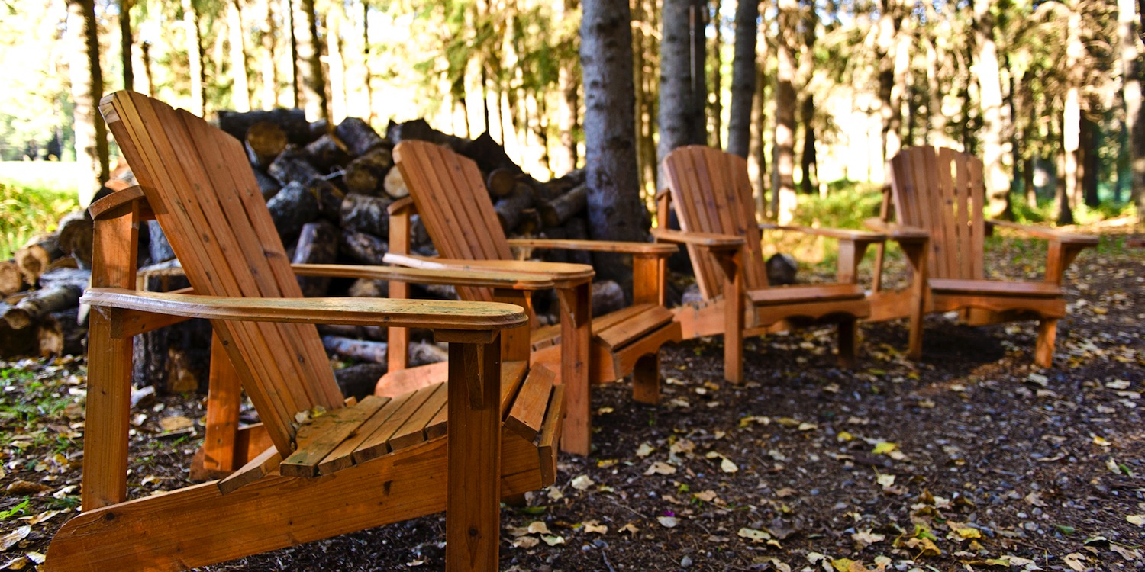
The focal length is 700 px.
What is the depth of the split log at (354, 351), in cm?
373.2
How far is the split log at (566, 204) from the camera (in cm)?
483.2
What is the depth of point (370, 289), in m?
3.969
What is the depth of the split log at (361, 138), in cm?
479.3
